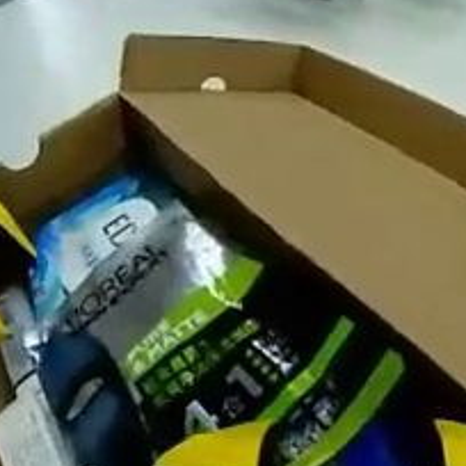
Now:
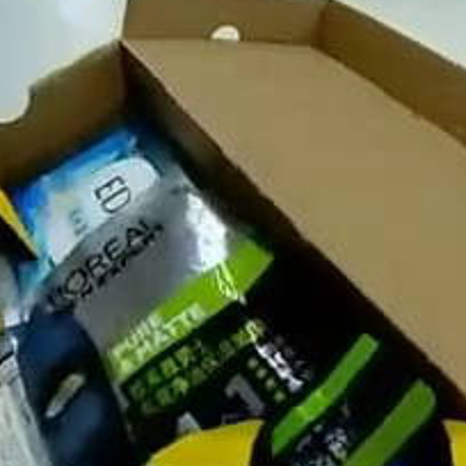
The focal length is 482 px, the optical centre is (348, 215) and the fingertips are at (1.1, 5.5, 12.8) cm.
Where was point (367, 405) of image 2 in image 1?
[348, 376]
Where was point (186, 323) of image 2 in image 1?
[190, 326]
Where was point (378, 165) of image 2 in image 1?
[353, 189]
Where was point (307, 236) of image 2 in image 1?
[294, 245]
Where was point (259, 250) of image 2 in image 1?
[251, 262]
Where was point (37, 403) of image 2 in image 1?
[58, 408]
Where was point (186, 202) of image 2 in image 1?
[185, 229]
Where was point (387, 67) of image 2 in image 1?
[362, 106]
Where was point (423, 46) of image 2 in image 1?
[392, 85]
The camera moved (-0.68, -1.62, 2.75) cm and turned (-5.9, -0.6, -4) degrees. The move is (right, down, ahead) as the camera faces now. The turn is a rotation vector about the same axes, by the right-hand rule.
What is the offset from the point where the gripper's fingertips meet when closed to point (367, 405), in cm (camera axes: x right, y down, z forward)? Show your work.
Match in image 1: (348, 376)
Lens distortion: noticeable, but triangulation still works here
With the camera's turn undone = (348, 376) rotated by (5.9, 0.6, 4) degrees = (344, 322)
Disparity in y = 322 − 405 = -83 px
Pixels from centre = 322 − 215 = 107 px
Depth = (focal length × move down − pixels from centre × move ahead) / disparity = (482 × (-1.62) − 107 × 2.75) / (-83) = (-780.84 − 294.25) / (-83) = -1075.09 / (-83) = 13.0 cm
Right of the camera ≈ 0.5 cm
Down from the camera ≈ 5.4 cm
Offset = (right, down, depth) − fingertips = (0.5, 5.4, 13.0) − (1.1, 5.5, 12.8) = (-0.6, -0.1, 0.2) cm
Is that point where the fingertips would close? yes
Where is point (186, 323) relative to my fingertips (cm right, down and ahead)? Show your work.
Match in image 1: (190, 326)
Lens distortion: noticeable, but triangulation still works here
With the camera's turn undone = (190, 326) rotated by (5.9, 0.6, 4) degrees = (193, 264)
Disparity in y = 264 − 323 = -59 px
Pixels from centre = 264 − 215 = 49 px
Depth = (focal length × move down − pixels from centre × move ahead) / disparity = (482 × (-1.62) − 49 × 2.75) / (-59) = (-780.84 − 134.75) / (-59) = -915.59 / (-59) = 15.5 cm
Right of the camera ≈ -5.6 cm
Down from the camera ≈ 3.7 cm
Offset = (right, down, depth) − fingertips = (-5.6, 3.7, 15.5) − (1.1, 5.5, 12.8) = (-6.7, -1.8, 2.7) cm
Is that point where the fingertips would close? no
